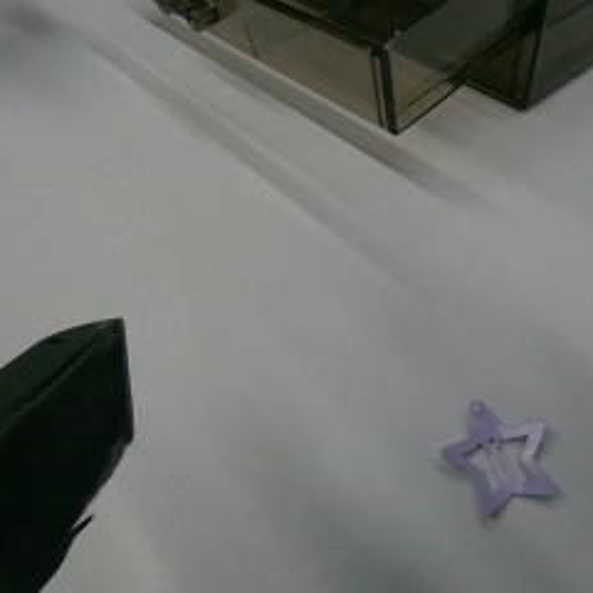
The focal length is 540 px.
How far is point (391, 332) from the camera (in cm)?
16.6
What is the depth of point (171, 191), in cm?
21.8
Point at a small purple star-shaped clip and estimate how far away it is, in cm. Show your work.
Pixel: (490, 433)
Edge pixels: (482, 404), (512, 496)
Size in pixels = sqrt((512 - 482)**2 + (496 - 404)**2) = 97 px
Real size ~ 2.4 cm
Distance from the camera = focal length * real size / size in pixels = 540 * 2.4 / 97 = 13.4 cm
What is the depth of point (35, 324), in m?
0.18
